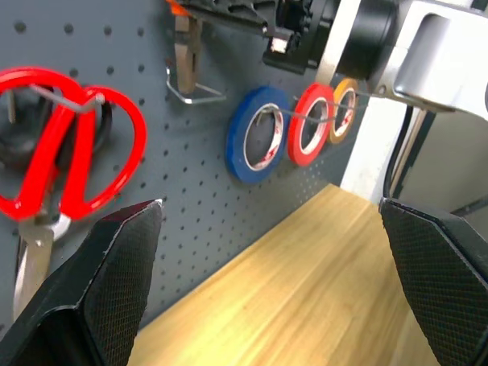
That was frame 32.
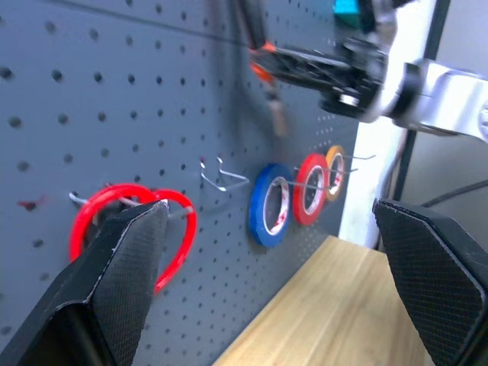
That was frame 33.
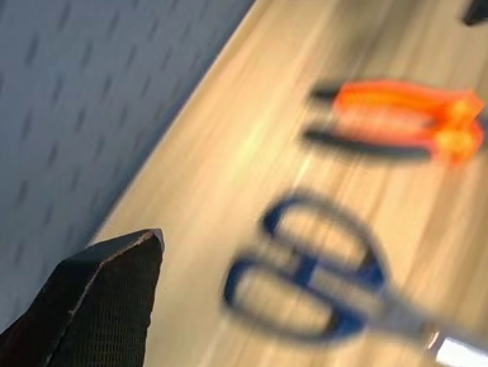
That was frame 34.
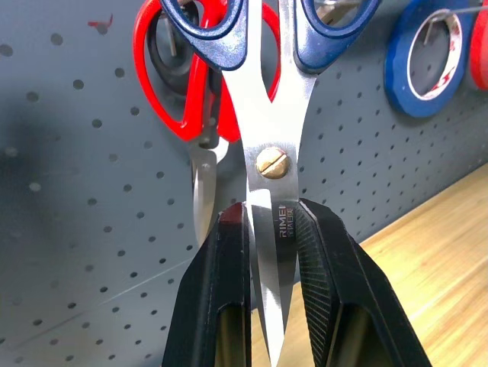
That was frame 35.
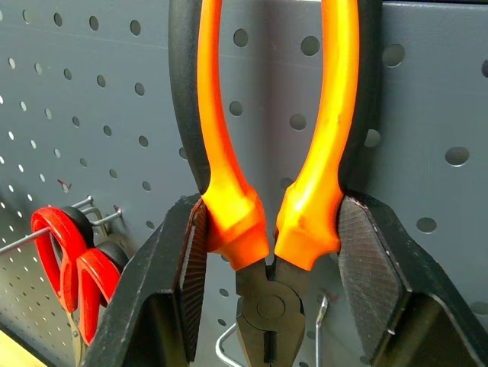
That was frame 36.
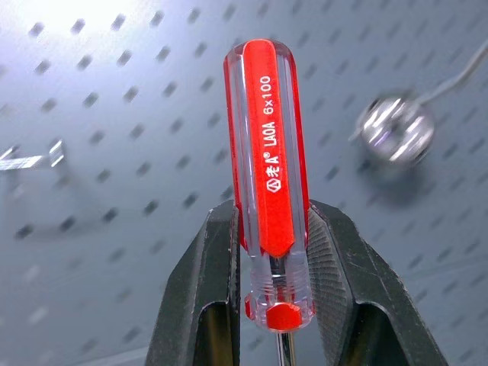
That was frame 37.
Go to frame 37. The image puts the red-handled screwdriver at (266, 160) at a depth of 9 centimeters.
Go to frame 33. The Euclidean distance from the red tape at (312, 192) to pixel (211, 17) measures 31 centimeters.
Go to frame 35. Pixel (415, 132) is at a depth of 33 centimeters.
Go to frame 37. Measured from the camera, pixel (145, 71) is 20 centimeters away.
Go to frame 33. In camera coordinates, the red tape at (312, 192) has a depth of 48 centimeters.
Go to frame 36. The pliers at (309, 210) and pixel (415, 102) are 5 centimeters apart.
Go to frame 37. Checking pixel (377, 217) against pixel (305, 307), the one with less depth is pixel (305, 307).
